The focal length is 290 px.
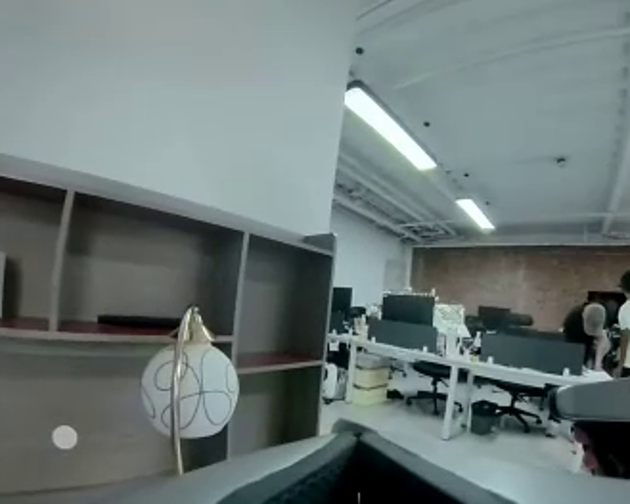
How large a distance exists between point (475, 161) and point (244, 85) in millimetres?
3276

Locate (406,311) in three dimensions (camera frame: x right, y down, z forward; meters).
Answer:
(0.960, 0.612, 2.869)

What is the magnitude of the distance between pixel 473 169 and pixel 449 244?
179.3cm

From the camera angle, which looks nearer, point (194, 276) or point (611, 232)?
point (194, 276)

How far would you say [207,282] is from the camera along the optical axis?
0.66 m

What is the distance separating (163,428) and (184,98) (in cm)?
67.0

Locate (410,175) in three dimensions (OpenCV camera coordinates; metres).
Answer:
(1.298, -1.086, 3.853)

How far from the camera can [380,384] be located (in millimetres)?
3039

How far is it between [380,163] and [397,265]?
183.8 cm

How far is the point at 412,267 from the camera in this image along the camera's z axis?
5.19 metres

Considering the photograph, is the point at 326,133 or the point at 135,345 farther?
the point at 326,133

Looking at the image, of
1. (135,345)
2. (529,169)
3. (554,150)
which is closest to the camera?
(135,345)

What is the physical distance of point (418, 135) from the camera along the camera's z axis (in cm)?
294.8

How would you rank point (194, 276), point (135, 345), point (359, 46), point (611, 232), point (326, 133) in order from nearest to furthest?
point (135, 345) < point (194, 276) < point (326, 133) < point (359, 46) < point (611, 232)

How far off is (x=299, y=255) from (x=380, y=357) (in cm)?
272.4

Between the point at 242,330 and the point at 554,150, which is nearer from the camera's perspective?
the point at 242,330

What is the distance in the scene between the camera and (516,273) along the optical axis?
14.104 ft

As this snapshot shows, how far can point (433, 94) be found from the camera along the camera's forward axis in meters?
2.31

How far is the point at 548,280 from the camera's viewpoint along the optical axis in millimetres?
4007

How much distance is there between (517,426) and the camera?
2.27 metres

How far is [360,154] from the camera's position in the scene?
355.1 centimetres

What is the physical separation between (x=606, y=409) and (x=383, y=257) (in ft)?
15.88

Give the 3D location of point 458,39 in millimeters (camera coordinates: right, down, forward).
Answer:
(930, -1506, 1659)
